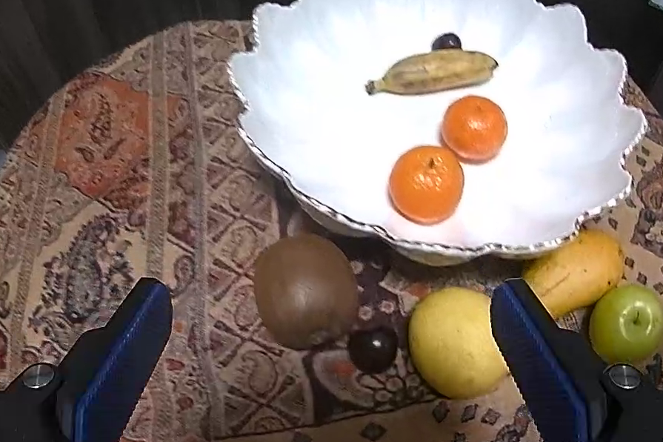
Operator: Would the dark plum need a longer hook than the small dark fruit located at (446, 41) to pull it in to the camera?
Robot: No.
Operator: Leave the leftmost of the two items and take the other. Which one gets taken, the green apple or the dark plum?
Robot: The green apple.
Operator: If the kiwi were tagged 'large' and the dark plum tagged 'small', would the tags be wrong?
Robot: No.
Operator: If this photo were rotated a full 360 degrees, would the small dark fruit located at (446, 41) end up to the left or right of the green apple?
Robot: Left.
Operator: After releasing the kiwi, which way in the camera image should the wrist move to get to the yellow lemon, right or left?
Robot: Right.
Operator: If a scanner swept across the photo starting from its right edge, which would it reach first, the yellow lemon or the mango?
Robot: The mango.
